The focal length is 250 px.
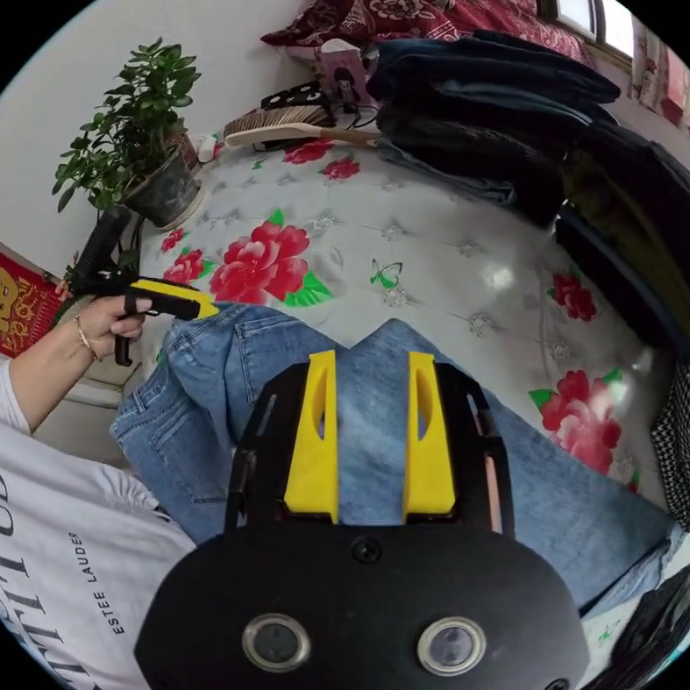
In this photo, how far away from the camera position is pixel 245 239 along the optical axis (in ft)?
1.387

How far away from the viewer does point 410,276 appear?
1.046 ft

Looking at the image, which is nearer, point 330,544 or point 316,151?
point 330,544

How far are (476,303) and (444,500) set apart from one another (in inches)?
11.34

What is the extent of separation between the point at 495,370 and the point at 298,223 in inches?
15.09

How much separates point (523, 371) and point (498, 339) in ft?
0.164

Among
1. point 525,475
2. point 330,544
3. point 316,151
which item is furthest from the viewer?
point 316,151

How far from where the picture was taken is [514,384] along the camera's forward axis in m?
0.245

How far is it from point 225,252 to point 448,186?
0.424 meters

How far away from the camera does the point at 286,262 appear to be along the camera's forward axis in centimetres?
37.6

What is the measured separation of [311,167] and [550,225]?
47.7cm

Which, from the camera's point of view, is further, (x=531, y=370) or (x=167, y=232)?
(x=167, y=232)

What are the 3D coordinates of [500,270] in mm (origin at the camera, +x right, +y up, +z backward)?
(213, 107, -293)

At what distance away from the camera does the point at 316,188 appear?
425mm

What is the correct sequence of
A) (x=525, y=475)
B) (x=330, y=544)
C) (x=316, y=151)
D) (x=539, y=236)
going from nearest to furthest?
(x=330, y=544) < (x=525, y=475) < (x=539, y=236) < (x=316, y=151)

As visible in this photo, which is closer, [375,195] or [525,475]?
[525,475]

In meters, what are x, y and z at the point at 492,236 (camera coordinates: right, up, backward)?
(0.219, 0.167, -0.312)

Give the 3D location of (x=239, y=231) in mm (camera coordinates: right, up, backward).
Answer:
(-208, 223, -437)

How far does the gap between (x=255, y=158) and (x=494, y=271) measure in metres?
0.657

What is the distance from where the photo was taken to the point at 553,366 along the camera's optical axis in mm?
237

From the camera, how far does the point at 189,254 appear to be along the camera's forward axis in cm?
46.3

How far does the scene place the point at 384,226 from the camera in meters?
0.356

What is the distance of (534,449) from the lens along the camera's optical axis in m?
0.211
